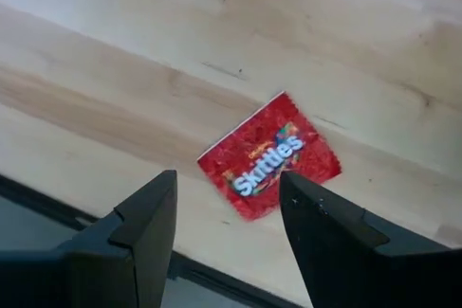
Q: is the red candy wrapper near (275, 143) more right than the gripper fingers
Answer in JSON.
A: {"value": true}
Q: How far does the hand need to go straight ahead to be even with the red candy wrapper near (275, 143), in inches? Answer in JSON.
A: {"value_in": 4.4}
